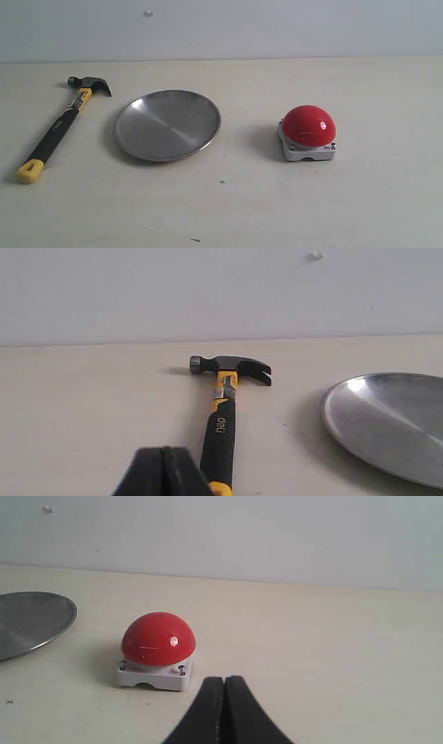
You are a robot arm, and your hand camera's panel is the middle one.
<question>What distance lies between the hammer seen at column 222, row 420 and the tips of the gripper (m)?</question>
<answer>0.342 m</answer>
